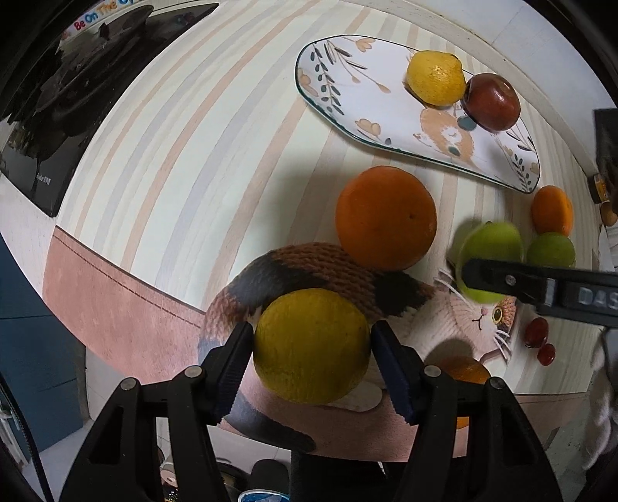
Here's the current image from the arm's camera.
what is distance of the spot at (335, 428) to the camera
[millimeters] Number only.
146
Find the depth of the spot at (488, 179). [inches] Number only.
5.8
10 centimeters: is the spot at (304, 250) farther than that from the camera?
Yes.
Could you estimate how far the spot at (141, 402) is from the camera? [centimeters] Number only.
5.3
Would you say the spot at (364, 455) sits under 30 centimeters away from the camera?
Yes.
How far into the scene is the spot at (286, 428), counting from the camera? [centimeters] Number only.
14.4
